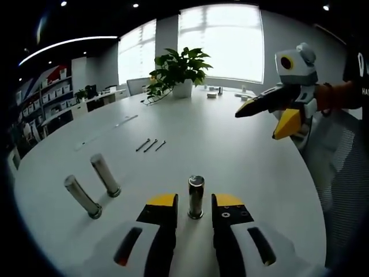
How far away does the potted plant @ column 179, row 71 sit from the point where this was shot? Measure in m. The camera sees the potted plant @ column 179, row 71 at a depth of 0.664 m.
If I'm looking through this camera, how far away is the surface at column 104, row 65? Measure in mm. The surface at column 104, row 65 lies at roughly 3269 mm from the camera.
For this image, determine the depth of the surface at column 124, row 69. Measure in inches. The distance from the camera to the surface at column 124, row 69 is 120.4 in.
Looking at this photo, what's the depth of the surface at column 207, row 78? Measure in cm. The surface at column 207, row 78 is at a depth of 226.0 cm.
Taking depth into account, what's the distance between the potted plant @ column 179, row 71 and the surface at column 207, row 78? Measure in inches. The distance from the potted plant @ column 179, row 71 to the surface at column 207, row 78 is 72.7 in.
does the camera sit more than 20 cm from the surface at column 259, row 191 No.
